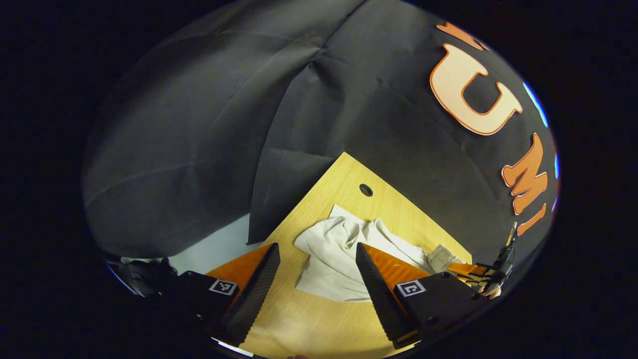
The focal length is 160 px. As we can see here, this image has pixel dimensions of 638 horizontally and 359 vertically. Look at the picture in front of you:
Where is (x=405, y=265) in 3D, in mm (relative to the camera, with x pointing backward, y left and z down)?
(-93, -65, 72)

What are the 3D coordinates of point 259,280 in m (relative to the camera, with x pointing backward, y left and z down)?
(-0.080, 0.039, 0.073)

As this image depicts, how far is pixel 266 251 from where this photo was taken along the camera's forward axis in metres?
0.121

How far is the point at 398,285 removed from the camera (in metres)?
0.067

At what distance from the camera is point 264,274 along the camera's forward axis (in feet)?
0.302

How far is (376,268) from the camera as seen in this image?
3.81 inches

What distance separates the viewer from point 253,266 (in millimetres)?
93

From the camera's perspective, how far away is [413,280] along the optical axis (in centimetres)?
7.2

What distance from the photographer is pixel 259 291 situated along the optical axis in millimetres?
75

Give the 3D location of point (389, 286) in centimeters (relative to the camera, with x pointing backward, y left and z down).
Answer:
(-7.1, -4.3, 7.4)

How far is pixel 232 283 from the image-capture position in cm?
6.4

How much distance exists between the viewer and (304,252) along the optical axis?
0.819 feet
